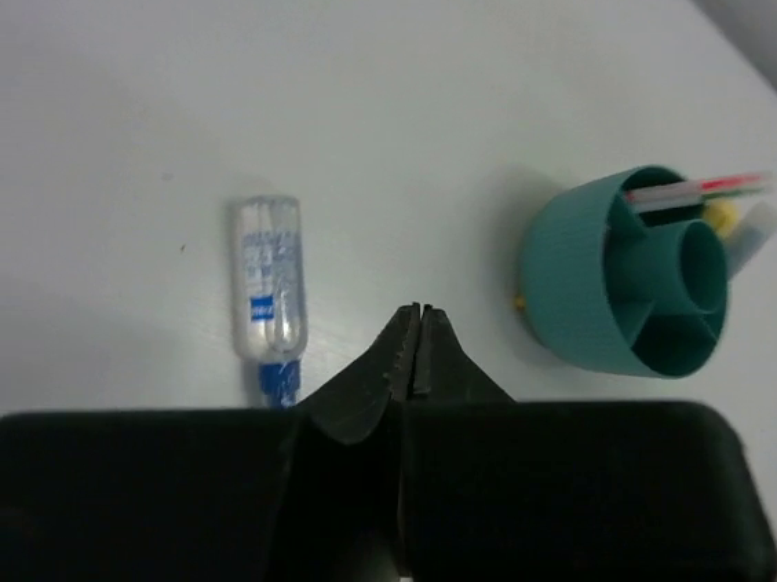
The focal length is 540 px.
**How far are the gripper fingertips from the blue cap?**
Roughly 16.7 cm.

